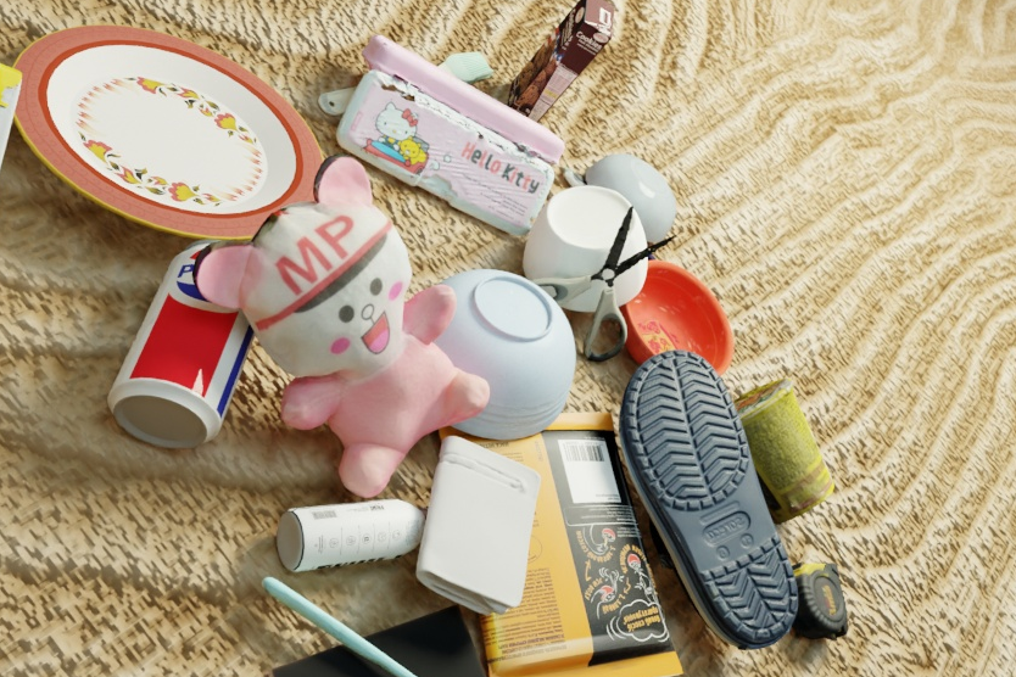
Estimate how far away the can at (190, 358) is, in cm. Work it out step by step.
Opposite edges: (229, 242), (140, 439)
True span across the view ≈ 14.5 cm
Apparent span = √((229 - 140)² + (439 - 242)²) = 216 px
Focal length ≈ 1120 px
Distance = focal length · true span / apparent span = 1120 · 14.5 / 216 = 75.2 cm
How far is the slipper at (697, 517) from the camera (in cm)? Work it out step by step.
Opposite edges: (651, 356), (761, 647)
True span across the view ≈ 26.0 cm
Apparent span = √((761 - 651)² + (647 - 356)²) = 311 px
Distance = focal length · true span / apparent span = 1120 · 26.0 / 311 = 93.6 cm
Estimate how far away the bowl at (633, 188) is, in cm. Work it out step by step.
Opposite edges: (595, 162), (670, 232)
True span across the view ≈ 10.4 cm
Apparent span = √((670 - 595)² + (232 - 162)²) = 103 px
Distance = focal length · true span / apparent span = 1120 · 10.4 / 103 = 113.1 cm
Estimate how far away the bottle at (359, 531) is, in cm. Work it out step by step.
Opposite edges: (276, 542), (423, 524)
True span across the view ≈ 10.1 cm
Apparent span = √((423 - 276)² + (542 - 524)²) = 148 px
Distance = focal length · true span / apparent span = 1120 · 10.1 / 148 = 76.4 cm
